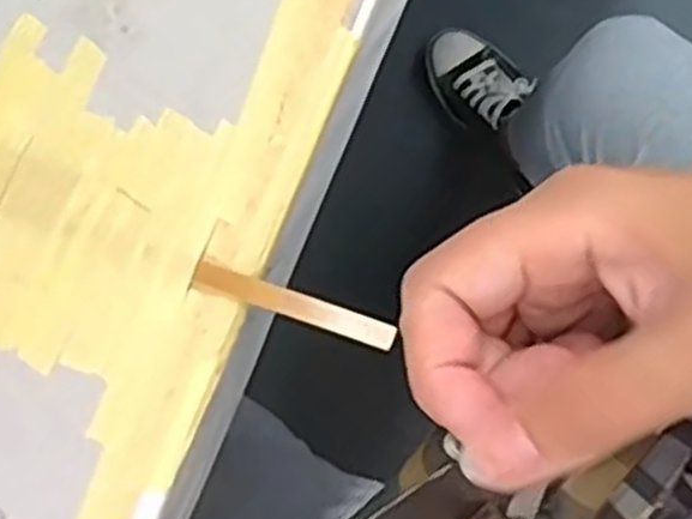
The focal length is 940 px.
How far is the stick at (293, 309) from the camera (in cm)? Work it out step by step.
Edges: (194, 271), (395, 338)
Real span ≈ 7.9 cm
Apparent span = √((395 - 194)² + (338 - 271)²) = 212 px
Distance from the camera = focal length × real span / apparent span = 940 × 7.9 / 212 = 35.0 cm
